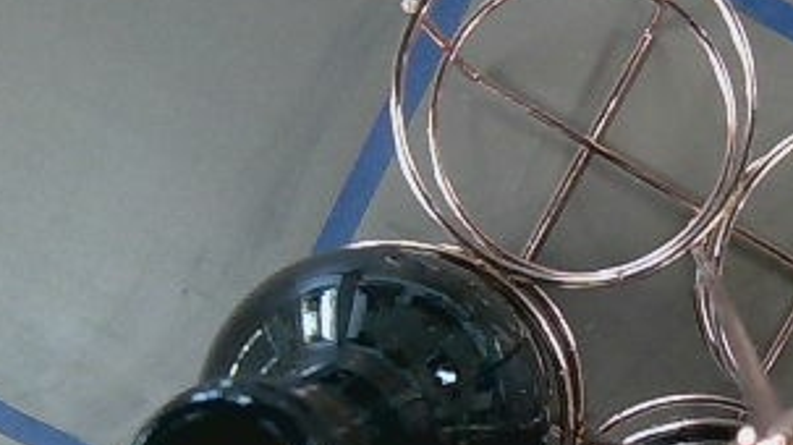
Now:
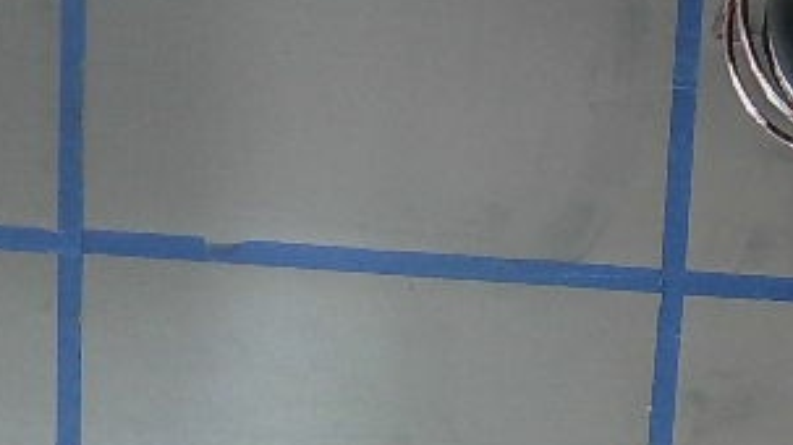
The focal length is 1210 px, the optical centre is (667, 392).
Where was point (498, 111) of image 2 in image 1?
[78, 252]
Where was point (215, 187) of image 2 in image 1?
out of view
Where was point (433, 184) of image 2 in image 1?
out of view
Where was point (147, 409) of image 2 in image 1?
out of view
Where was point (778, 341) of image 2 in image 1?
out of view
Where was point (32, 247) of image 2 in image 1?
out of view
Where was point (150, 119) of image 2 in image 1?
out of view
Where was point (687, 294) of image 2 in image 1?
out of view
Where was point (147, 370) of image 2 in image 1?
out of view
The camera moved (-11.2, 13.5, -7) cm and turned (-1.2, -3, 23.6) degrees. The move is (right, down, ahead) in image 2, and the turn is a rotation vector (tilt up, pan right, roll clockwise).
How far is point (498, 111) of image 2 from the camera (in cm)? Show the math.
Match in image 1: (78, 252)
Lens distortion: small
Without the rotation = (78, 252) rotated by (1.2, 3, -23.6) degrees = (141, 460)
Parallax in x = 141 − 498 = -357 px
Pixels from centre = 141 − 667 = -526 px
Depth = (focal length × move right − pixels from centre × move ahead) / parallax = (1210 × (-11.2) − (-526) × (-7)) / (-357) = (-13552 − 3682) / (-357) = -17234 / (-357) = 48.3 cm
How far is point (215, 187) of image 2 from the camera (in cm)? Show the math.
Match in image 1: out of view, so can't triangulate
Depth by eye ≈ 48.6 cm
